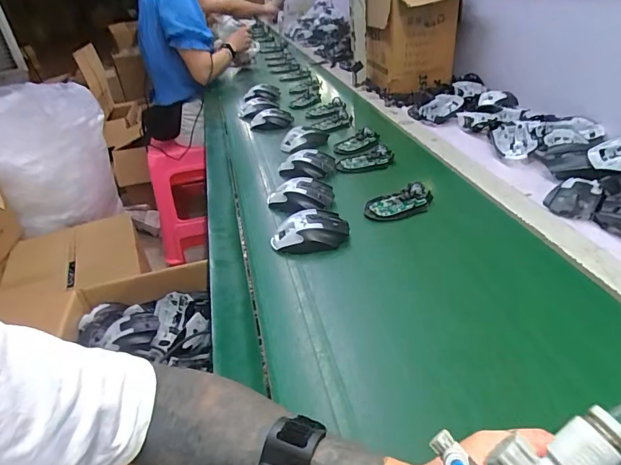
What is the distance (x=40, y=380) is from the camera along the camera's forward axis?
0.268 meters

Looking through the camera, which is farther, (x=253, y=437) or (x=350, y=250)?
(x=350, y=250)

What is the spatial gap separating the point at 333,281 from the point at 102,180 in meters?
1.393

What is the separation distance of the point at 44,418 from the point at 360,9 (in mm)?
1207

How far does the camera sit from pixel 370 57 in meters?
1.297

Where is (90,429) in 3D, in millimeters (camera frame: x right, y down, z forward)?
(-150, 134, 288)

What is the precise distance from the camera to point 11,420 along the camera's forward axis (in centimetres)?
24.9

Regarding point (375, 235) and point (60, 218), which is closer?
point (375, 235)

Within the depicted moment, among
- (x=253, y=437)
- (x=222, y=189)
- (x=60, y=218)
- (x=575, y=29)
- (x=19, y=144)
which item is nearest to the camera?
(x=253, y=437)

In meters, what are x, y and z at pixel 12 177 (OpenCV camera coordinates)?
(-0.981, -0.182, 1.393)

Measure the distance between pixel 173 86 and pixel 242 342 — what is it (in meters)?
1.315

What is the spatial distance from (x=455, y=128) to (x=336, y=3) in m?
1.562

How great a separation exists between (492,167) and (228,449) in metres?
0.707

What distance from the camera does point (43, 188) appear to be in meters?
1.441

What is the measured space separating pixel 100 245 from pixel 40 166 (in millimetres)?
326

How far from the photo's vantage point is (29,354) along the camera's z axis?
0.278 metres

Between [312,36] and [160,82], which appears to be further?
[312,36]

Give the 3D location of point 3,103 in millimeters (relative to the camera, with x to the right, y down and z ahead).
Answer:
(-998, -420, 1377)

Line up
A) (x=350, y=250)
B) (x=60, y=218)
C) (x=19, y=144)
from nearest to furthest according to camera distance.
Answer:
(x=350, y=250) → (x=19, y=144) → (x=60, y=218)

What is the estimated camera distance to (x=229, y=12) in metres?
2.579

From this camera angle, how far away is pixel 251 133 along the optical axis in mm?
1081

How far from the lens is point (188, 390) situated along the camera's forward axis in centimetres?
33.6

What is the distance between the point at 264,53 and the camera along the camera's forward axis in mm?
2014
